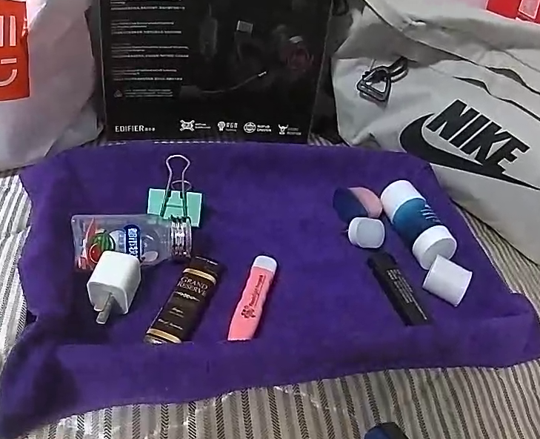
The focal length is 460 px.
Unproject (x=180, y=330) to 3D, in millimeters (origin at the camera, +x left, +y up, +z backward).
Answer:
(53, -66, -261)

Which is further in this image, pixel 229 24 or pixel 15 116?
pixel 229 24

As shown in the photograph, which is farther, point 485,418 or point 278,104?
point 278,104

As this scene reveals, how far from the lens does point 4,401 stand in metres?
0.181

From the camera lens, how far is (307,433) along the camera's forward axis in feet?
0.780

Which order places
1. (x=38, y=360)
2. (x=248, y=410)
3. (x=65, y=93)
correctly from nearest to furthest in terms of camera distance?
(x=38, y=360) → (x=248, y=410) → (x=65, y=93)

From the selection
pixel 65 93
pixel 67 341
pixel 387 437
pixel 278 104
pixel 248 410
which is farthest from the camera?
pixel 278 104

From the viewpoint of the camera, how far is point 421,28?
0.379 meters

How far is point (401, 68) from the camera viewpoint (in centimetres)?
42.6

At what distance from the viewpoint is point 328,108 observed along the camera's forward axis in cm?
52.1

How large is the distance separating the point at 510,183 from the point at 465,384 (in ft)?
0.661

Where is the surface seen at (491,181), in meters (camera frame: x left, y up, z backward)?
(-0.212, 0.043, -0.396)

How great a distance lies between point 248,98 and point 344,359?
0.282 meters

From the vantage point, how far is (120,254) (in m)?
0.279

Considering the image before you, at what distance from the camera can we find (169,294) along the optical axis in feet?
0.963

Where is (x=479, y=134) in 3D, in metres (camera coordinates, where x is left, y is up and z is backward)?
(-0.198, 0.084, -0.391)

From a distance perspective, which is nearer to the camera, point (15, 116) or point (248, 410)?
point (248, 410)

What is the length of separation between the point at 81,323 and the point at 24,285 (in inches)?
1.68

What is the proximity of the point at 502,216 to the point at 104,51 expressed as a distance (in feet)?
1.320

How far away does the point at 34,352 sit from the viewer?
0.649 feet

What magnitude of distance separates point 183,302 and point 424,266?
0.638 feet

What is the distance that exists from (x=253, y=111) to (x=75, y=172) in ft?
0.626

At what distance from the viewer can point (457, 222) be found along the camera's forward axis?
0.369 meters
